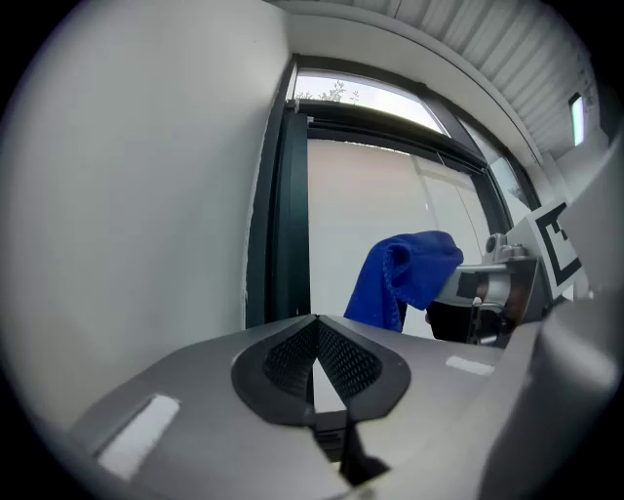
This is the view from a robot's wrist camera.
Seen from the camera, pixel (316, 117) lies further off than pixel (247, 323) by about fourteen centimetres.
Seen from the camera, pixel (353, 119) lies further off than pixel (308, 237) by about eleven centimetres.
Seen from the camera, pixel (345, 249) lies further off than pixel (300, 349) by about twenty-two centimetres.
Measured from the camera, pixel (302, 312) is eighteen centimetres away.
